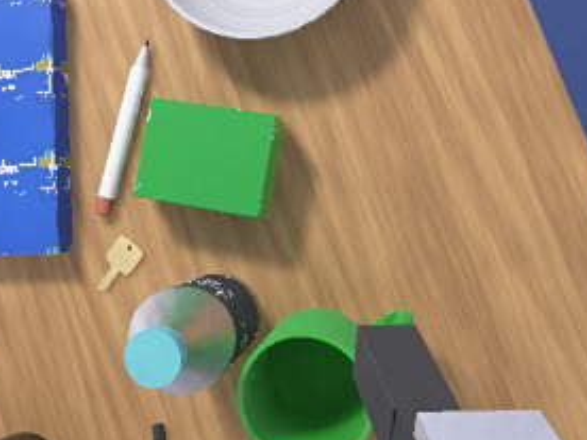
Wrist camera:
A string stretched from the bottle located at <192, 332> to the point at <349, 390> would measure 0.17 meters.
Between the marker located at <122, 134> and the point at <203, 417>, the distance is 0.22 meters.
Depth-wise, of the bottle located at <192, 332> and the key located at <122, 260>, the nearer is the bottle.
